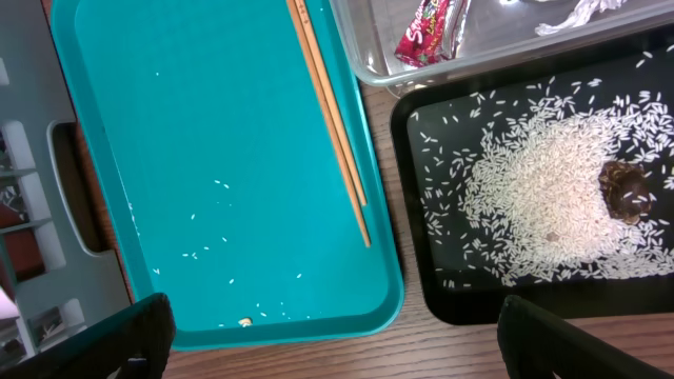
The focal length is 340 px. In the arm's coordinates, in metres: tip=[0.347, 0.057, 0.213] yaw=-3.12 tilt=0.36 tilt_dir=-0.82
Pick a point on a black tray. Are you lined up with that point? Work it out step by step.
Black tray: pixel (576, 298)
Going straight down, the gripper lands at: (394, 189)
Offset right in the picture ≈ 0.146 m
Offset up in the picture ≈ -0.079 m
Picture right, in the arm's axes = (cos(yaw), sin(yaw)) = (cos(-3.12), sin(-3.12)) = (-1.000, -0.022)
Picture up, in the arm's axes = (-sin(yaw), cos(yaw)) = (0.022, -1.000)
Move = offset right × picture right + offset up × picture up = 0.146 × (-1.000, -0.022) + (-0.079) × (0.022, -1.000) = (-0.148, 0.076) m
Target = tip + move = (0.347, 0.057) + (-0.148, 0.076) = (0.199, 0.133) m
Length of the move = √((-0.148)² + 0.076²) = 0.166 m
Lined up (within 0.02 m)? 0.166 ≥ 0.02, so no
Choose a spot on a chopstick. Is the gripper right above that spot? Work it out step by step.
Chopstick: pixel (340, 154)
Going straight down, the gripper lands at: (394, 189)
Offset right in the picture ≈ -0.048 m
Offset up in the picture ≈ 0.030 m
Picture right, in the arm's axes = (cos(yaw), sin(yaw)) = (cos(-3.12), sin(-3.12)) = (-1.000, -0.022)
Picture up, in the arm's axes = (-sin(yaw), cos(yaw)) = (0.022, -1.000)
Move = offset right × picture right + offset up × picture up = -0.048 × (-1.000, -0.022) + 0.030 × (0.022, -1.000) = (0.049, -0.029) m
Target = tip + move = (0.347, 0.057) + (0.049, -0.029) = (0.396, 0.028) m
Length of the move = √(0.049² + (-0.029)²) = 0.057 m
Lined up (within 0.02 m)? 0.057 ≥ 0.02, so no
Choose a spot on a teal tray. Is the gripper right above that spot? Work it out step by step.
Teal tray: pixel (185, 72)
Going straight down, the gripper lands at: (394, 189)
Offset right in the picture ≈ -0.209 m
Offset up in the picture ≈ 0.109 m
Picture right, in the arm's axes = (cos(yaw), sin(yaw)) = (cos(-3.12), sin(-3.12)) = (-1.000, -0.022)
Picture up, in the arm's axes = (-sin(yaw), cos(yaw)) = (0.022, -1.000)
Move = offset right × picture right + offset up × picture up = -0.209 × (-1.000, -0.022) + 0.109 × (0.022, -1.000) = (0.211, -0.104) m
Target = tip + move = (0.347, 0.057) + (0.211, -0.104) = (0.558, -0.047) m
Length of the move = √(0.211² + (-0.104)²) = 0.235 m
Lined up (within 0.02 m)? 0.235 ≥ 0.02, so no
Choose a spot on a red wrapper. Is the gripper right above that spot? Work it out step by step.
Red wrapper: pixel (436, 25)
Going straight down, the gripper lands at: (394, 189)
Offset right in the picture ≈ 0.029 m
Offset up in the picture ≈ 0.130 m
Picture right, in the arm's axes = (cos(yaw), sin(yaw)) = (cos(-3.12), sin(-3.12)) = (-1.000, -0.022)
Picture up, in the arm's axes = (-sin(yaw), cos(yaw)) = (0.022, -1.000)
Move = offset right × picture right + offset up × picture up = 0.029 × (-1.000, -0.022) + 0.130 × (0.022, -1.000) = (-0.026, -0.131) m
Target = tip + move = (0.347, 0.057) + (-0.026, -0.131) = (0.321, -0.074) m
Length of the move = √((-0.026)² + (-0.131)²) = 0.134 m
Lined up (within 0.02 m)? 0.134 ≥ 0.02, so no
